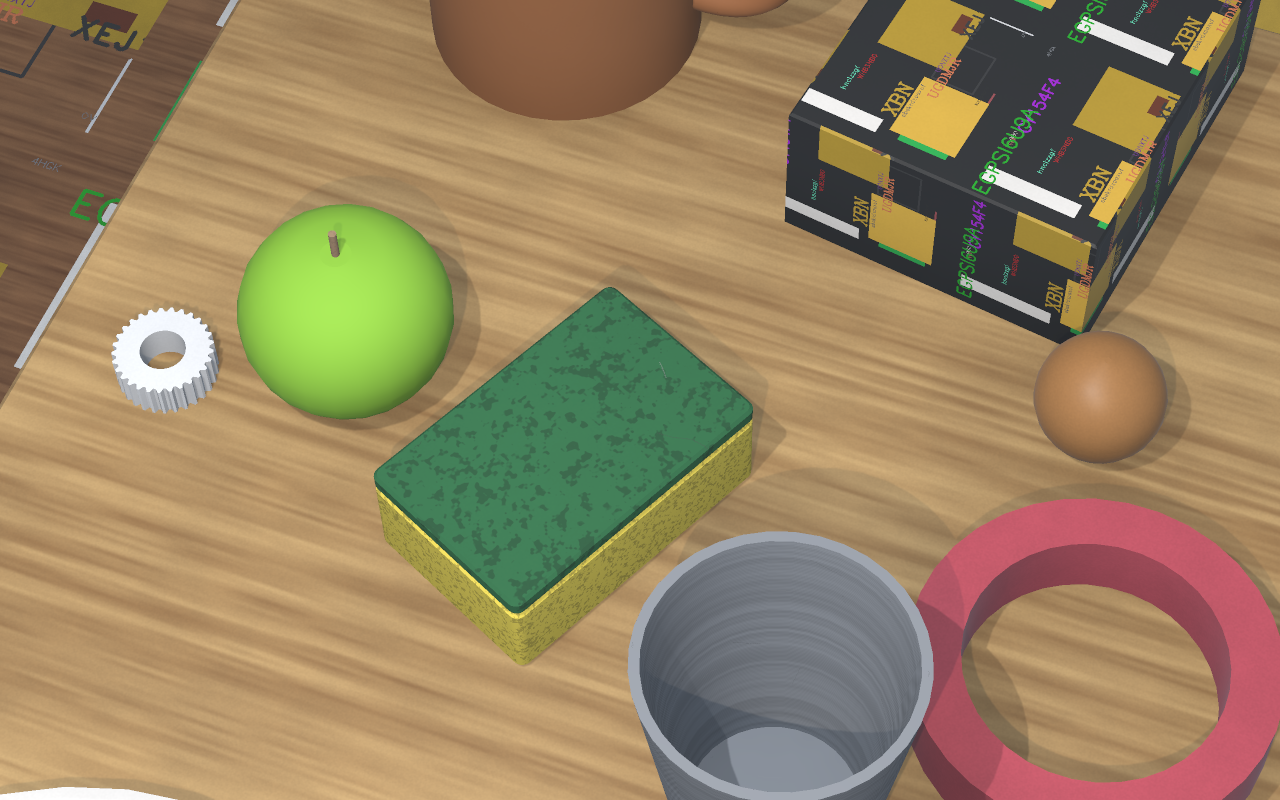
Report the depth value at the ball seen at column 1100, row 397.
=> ~87.6 centimetres
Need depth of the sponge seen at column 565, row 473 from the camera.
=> ~86.3 centimetres
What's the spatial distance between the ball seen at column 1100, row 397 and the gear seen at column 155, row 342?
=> ~29.1 centimetres
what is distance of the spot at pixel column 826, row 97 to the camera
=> ~91.3 centimetres
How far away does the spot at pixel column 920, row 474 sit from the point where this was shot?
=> ~90.5 centimetres
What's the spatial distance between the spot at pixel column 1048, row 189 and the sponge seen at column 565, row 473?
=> ~16.9 centimetres
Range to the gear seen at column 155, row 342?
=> ~92.8 centimetres
